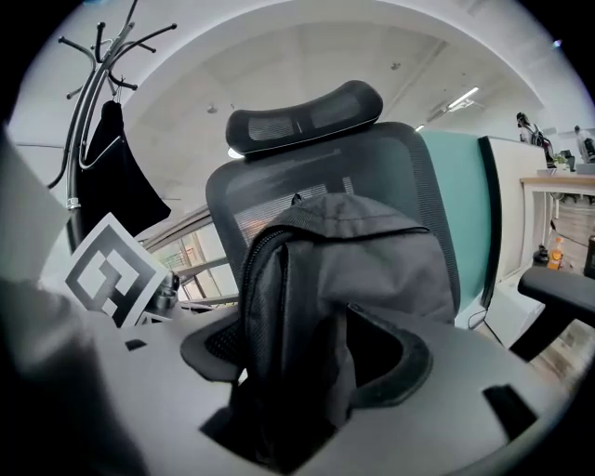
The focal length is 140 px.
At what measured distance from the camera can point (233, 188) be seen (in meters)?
0.273

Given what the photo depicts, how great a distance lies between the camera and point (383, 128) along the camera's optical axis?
0.249 metres

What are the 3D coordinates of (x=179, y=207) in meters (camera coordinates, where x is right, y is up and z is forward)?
(-3.828, 0.926, 3.565)

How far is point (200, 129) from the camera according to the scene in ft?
6.507

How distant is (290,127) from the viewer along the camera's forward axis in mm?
270

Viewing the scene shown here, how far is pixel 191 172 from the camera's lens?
322.4cm

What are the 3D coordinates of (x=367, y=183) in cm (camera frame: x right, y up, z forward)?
(13.1, 10.7, 25.6)

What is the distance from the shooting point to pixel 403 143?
239 millimetres

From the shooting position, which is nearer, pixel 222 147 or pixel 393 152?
pixel 393 152

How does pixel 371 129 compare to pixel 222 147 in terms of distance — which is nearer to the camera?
pixel 371 129

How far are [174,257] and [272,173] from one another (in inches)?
245.42

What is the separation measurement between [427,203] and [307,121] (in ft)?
1.045

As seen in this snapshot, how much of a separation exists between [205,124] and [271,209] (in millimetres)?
3179

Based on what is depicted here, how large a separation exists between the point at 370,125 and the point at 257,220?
0.329 meters

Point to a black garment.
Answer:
(115, 177)

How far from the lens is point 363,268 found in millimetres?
108

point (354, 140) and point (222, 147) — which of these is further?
point (222, 147)

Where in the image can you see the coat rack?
[87, 84]

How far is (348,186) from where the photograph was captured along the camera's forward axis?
260mm
